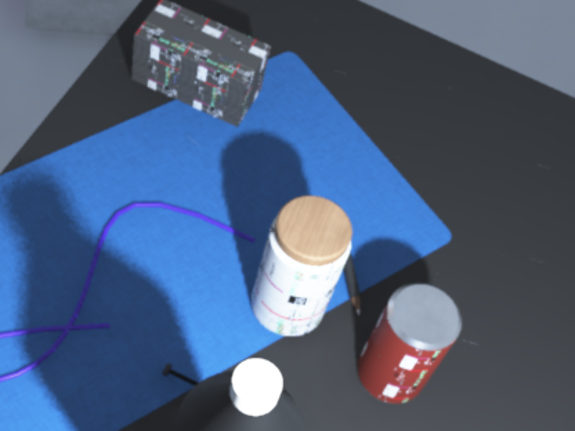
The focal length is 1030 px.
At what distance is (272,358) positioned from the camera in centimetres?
97.5

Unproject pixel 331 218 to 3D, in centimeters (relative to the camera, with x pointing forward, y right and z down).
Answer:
(89.7, 3.8, 0.3)

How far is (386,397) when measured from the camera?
0.956m

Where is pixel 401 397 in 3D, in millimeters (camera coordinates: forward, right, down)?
(954, 106, 169)

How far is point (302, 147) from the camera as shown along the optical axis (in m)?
1.121

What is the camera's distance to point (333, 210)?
90.3 centimetres

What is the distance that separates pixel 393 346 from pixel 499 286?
22.0cm

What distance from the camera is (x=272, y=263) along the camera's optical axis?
905 millimetres

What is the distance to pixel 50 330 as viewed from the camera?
3.107ft

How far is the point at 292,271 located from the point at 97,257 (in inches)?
8.59

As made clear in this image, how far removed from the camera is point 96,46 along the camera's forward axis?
7.291ft

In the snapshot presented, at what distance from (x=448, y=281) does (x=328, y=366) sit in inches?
6.57

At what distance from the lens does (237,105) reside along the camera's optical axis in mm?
1094

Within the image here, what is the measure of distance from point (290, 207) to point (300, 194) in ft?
0.625

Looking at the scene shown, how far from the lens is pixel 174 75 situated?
1.098 m

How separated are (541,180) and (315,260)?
0.387 meters

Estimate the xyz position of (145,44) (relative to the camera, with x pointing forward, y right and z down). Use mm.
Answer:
(1081, -149, -179)
